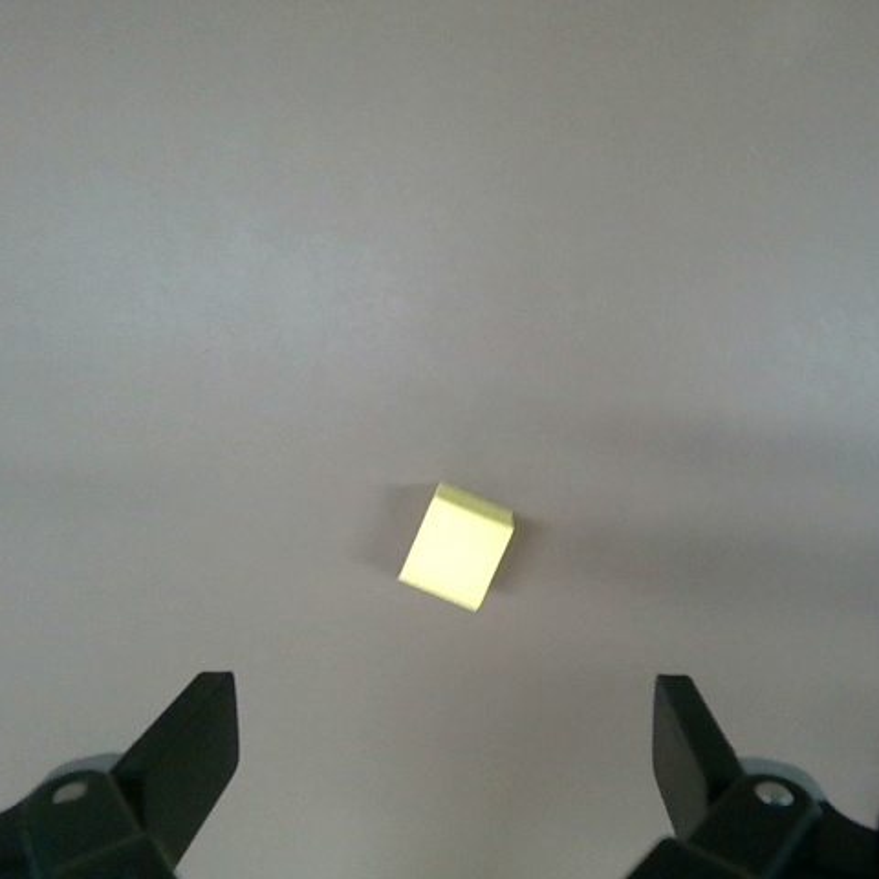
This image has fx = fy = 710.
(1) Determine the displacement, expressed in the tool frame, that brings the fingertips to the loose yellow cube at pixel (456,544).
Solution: 13 millimeters to the left; 34 millimeters down; 327 millimeters forward
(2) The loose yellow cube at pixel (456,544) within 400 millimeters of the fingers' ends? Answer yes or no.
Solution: Yes
